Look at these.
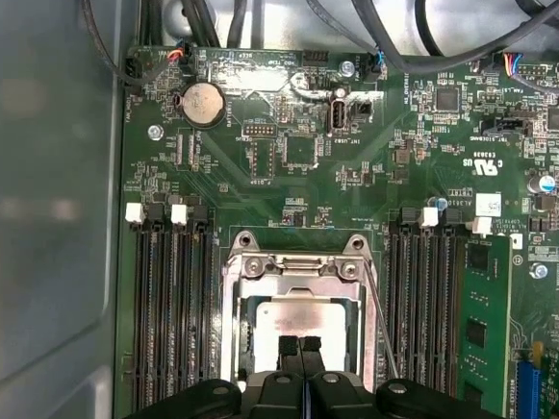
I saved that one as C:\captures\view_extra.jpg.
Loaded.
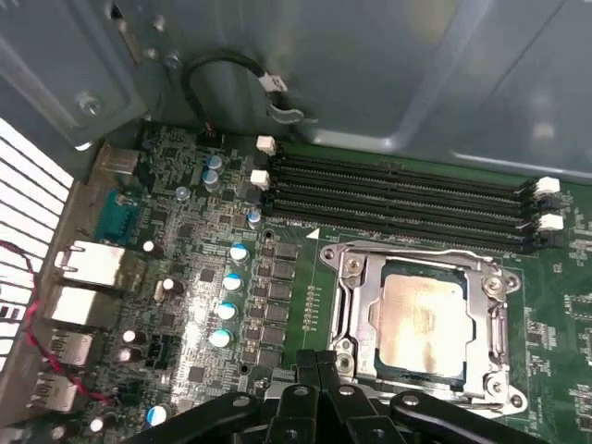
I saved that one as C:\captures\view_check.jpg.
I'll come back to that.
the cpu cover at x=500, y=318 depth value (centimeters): 17.4
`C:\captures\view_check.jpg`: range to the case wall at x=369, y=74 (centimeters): 15.9
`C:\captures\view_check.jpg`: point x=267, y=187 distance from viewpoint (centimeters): 18.7
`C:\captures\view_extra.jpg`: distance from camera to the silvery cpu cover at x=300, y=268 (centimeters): 18.4
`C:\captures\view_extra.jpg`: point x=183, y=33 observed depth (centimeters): 20.4
